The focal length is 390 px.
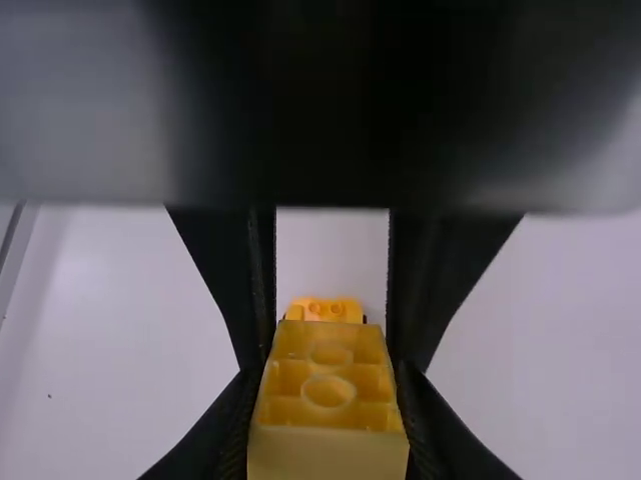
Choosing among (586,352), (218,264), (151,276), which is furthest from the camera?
(151,276)

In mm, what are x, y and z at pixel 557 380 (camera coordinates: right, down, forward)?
(169, 98, 279)

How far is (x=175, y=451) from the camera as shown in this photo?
59mm

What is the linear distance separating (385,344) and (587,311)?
259mm

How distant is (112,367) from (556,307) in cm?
34.6

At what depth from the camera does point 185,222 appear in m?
0.08

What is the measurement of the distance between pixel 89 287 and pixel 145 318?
5.9 cm

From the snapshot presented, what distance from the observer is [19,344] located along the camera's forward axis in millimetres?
320

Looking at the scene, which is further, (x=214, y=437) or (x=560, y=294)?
(x=560, y=294)

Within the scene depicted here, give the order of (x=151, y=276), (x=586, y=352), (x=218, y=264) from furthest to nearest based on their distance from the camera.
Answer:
(x=151, y=276), (x=586, y=352), (x=218, y=264)

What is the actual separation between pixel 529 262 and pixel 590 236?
54 millimetres

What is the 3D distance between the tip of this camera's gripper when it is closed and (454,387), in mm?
222

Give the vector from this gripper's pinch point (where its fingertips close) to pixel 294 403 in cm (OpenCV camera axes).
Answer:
(-0.6, -0.2, -1.3)

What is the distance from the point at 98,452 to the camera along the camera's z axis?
29.2 centimetres

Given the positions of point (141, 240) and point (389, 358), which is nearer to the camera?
point (389, 358)

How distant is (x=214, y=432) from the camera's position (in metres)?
0.06

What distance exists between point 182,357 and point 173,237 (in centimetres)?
10.1

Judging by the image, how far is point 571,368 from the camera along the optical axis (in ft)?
0.92

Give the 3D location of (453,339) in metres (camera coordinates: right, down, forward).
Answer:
(0.098, 0.071, 0.293)

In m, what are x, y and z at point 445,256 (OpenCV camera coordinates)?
(0.026, 0.003, 0.084)

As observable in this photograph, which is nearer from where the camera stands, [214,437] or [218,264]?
[214,437]

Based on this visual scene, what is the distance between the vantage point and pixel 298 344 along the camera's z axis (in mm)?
105

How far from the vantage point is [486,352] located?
28.9 centimetres

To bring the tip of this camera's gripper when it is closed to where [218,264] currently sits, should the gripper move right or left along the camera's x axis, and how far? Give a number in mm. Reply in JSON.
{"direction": "left", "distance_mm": 23}

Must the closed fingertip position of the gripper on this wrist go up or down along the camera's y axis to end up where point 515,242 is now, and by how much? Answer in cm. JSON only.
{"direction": "up", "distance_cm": 3.6}

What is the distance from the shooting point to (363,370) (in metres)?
0.09
